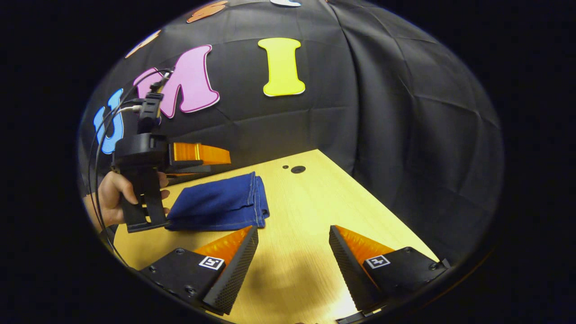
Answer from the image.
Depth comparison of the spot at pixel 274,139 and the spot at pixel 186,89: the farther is the spot at pixel 274,139.
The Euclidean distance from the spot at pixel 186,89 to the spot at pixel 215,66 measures 13.7cm.
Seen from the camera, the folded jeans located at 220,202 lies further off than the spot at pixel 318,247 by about 13.0cm.
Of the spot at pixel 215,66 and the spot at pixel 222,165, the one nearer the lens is the spot at pixel 215,66.
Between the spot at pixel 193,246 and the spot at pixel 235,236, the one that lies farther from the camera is the spot at pixel 193,246.
